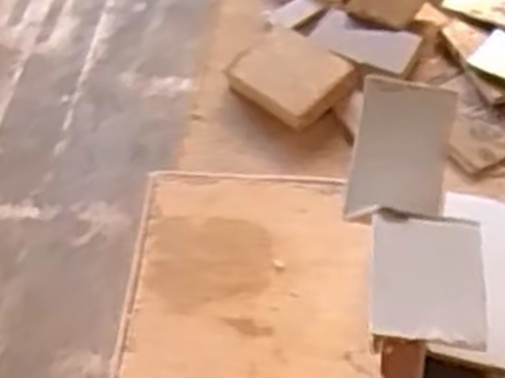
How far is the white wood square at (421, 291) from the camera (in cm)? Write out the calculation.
Endpoints: (430, 219), (430, 345)
Physical span ≈ 5.0 cm
Span in pixels = 345 - 219 = 126 px
Focal length ≈ 940 px
Distance from the camera = focal length × physical span / span in pixels = 940 × 5.0 / 126 = 37.3 cm
